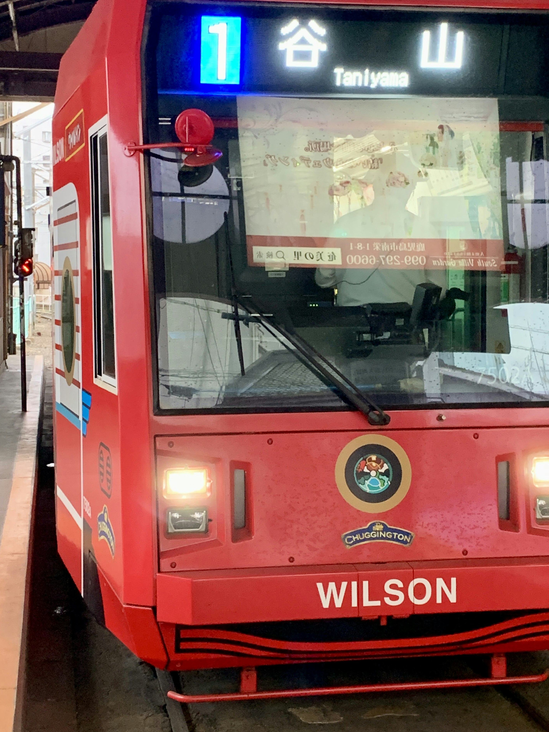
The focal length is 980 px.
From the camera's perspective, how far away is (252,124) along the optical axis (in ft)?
12.7

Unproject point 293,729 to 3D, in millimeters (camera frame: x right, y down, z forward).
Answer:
(84, 1593, 4316)

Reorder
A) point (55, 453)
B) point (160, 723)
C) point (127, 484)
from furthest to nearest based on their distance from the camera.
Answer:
point (55, 453) → point (160, 723) → point (127, 484)

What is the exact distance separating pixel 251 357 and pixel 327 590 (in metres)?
0.95

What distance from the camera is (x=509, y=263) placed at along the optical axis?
4.06 m

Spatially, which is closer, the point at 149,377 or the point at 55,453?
the point at 149,377

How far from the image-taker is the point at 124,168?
381 cm

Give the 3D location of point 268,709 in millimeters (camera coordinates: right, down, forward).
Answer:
(-28, 1581, 4530)

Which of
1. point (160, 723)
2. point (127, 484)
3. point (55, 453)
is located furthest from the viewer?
point (55, 453)

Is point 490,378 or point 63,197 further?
point 63,197

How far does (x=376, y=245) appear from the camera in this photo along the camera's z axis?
395 cm

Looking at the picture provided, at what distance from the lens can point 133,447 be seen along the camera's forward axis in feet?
12.4

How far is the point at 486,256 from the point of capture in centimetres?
404

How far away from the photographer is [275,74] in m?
3.90

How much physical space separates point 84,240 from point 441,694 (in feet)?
8.86

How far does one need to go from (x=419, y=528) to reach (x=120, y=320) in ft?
4.74

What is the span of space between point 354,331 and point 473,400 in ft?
1.83

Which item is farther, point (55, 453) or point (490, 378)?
point (55, 453)

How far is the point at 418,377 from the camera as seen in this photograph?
13.1ft

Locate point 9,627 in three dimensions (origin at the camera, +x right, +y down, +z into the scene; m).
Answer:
(-1.31, 1.30, 4.87)

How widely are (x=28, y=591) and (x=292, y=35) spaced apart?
3506 mm

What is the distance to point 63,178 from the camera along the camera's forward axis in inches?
201

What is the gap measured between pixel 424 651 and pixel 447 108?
221 centimetres
